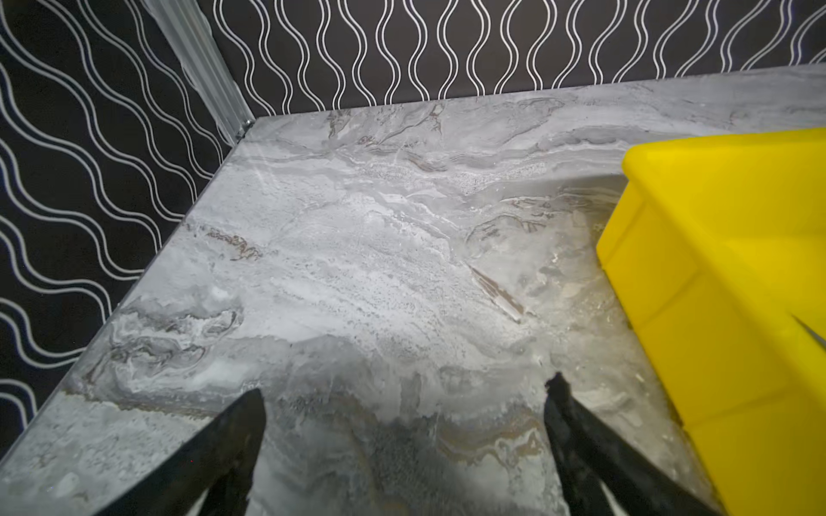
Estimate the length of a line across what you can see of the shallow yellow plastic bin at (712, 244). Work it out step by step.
Real span ≈ 16.2 cm
Edges: (711, 136), (711, 479)
Apparent span = 479 − 136 = 343 px
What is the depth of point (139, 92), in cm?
33.1
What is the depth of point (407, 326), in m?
0.200
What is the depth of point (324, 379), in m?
0.185
